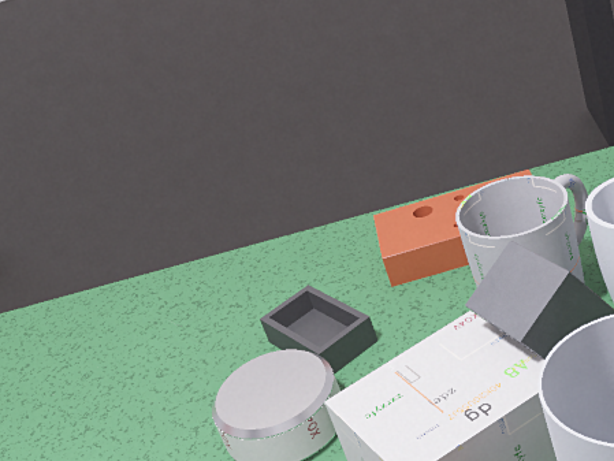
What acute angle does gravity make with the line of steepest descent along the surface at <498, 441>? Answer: About 0°.
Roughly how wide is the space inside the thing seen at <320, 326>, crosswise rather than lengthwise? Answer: About 0.04m.
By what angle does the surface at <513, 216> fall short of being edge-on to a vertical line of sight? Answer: About 1°.
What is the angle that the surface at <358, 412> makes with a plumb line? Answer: About 90°.
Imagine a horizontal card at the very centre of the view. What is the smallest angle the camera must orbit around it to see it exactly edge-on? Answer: About 29°.
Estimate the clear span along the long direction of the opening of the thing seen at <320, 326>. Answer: About 0.07m.
